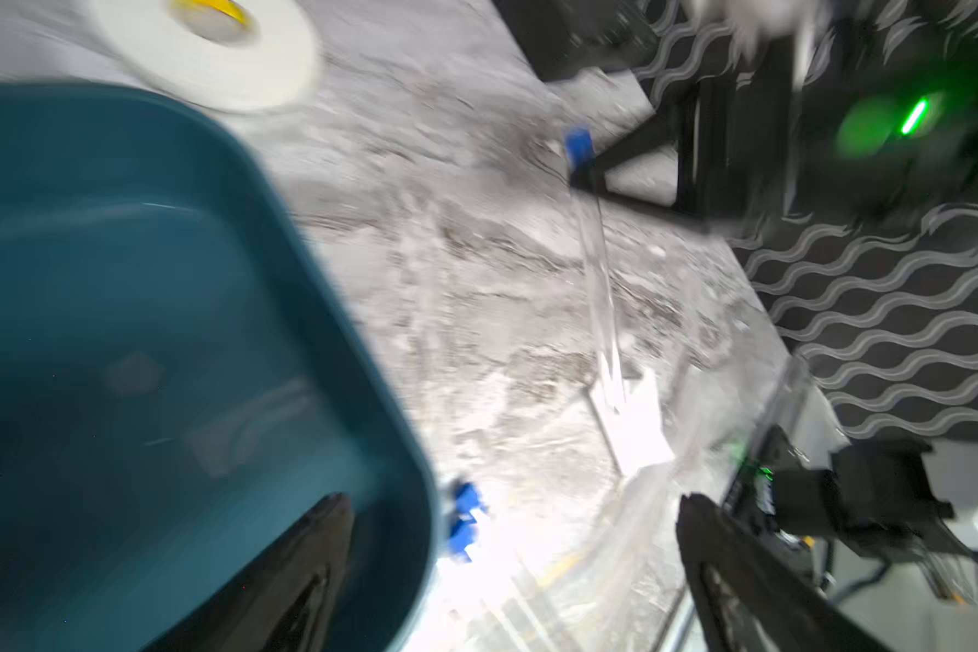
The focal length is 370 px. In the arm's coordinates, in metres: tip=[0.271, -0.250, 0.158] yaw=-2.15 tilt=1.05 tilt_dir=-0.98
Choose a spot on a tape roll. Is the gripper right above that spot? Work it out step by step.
Tape roll: at (246, 64)
Spot straight below the gripper: (371, 512)
Gap right in the picture ≈ -0.124 m
Gap up in the picture ≈ 0.243 m
Picture right, in the arm's axes = (cos(yaw), sin(yaw)) = (cos(-2.15), sin(-2.15)) = (-0.547, -0.837)
Picture up, in the arm's axes = (-sin(yaw), cos(yaw)) = (0.837, -0.547)
Move = gap right · picture right + gap up · picture up = -0.124 · (-0.547, -0.837) + 0.243 · (0.837, -0.547) = (0.271, -0.029) m
Target = tip + move = (0.271, -0.250) + (0.271, -0.029) = (0.542, -0.279) m
Length of the move = √(0.271² + (-0.029)²) = 0.273 m
Lined up (within 0.02 m)? 0.273 ≥ 0.02, so no
